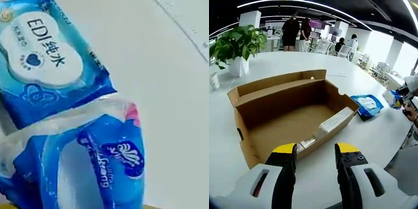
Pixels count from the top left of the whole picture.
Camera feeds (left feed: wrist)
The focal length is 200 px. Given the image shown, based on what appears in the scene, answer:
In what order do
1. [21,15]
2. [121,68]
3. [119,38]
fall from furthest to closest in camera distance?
[119,38]
[121,68]
[21,15]

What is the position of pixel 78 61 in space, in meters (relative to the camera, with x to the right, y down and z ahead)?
(-0.026, -0.044, 0.202)

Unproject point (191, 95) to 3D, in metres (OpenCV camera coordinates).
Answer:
(0.140, -0.015, 0.298)

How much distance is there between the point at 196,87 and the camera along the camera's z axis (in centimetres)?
31.0

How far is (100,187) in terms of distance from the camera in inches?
2.91

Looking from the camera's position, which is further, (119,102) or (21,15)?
(21,15)

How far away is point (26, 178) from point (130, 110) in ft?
0.20

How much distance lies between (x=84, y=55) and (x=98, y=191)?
159mm

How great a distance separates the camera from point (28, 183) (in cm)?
8.1

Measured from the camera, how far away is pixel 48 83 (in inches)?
7.09

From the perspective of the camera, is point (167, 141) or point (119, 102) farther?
point (167, 141)

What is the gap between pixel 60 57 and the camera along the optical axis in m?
0.20

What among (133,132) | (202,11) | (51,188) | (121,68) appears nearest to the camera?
(51,188)

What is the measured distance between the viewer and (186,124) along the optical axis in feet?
0.88

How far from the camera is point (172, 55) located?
32.2 centimetres

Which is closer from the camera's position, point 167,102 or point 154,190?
point 154,190

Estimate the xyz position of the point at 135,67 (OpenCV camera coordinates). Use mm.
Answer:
(44, -53, 278)

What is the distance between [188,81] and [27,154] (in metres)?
0.29

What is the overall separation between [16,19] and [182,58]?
0.889 ft

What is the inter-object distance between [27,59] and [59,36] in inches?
1.94

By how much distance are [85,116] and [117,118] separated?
1.6cm

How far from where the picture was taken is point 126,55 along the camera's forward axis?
0.28m

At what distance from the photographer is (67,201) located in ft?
0.23
